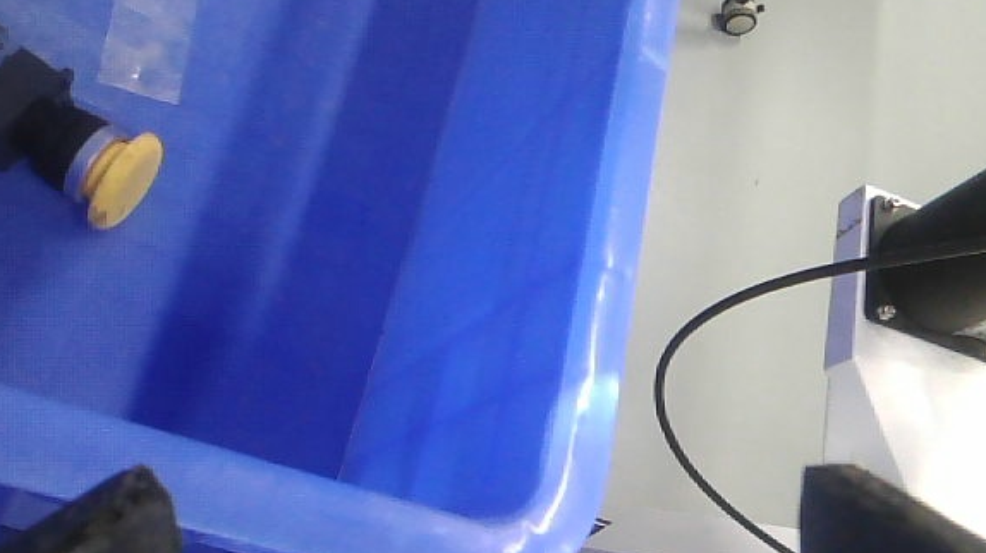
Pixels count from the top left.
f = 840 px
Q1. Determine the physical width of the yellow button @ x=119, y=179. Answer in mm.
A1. 23

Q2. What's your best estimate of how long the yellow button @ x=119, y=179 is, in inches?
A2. 1.4

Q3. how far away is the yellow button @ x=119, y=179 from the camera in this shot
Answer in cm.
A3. 28.8

